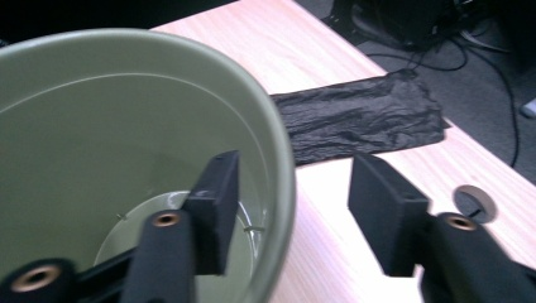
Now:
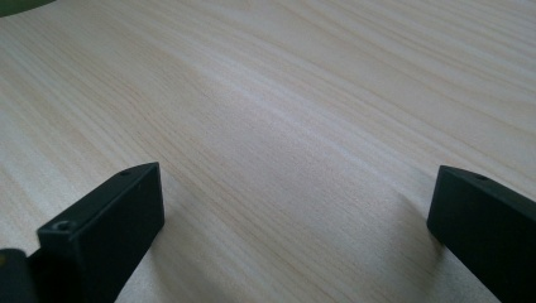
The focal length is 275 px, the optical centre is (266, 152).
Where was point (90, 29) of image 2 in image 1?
out of view
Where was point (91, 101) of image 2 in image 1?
out of view
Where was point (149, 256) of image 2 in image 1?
out of view
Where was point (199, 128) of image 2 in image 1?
out of view
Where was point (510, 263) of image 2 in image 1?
on the gripper
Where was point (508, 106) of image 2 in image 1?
out of view
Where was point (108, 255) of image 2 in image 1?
on the gripper
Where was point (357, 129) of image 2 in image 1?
out of view
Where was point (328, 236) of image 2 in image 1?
out of view
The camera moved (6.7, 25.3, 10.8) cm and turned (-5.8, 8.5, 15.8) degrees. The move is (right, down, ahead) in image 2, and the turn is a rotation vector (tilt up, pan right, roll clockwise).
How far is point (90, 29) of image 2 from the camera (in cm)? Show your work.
Match in image 1: out of view, so can't triangulate
Depth ≈ 15.0 cm
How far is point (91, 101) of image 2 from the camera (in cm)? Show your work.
Match in image 1: out of view, so can't triangulate
Depth ≈ 12.9 cm
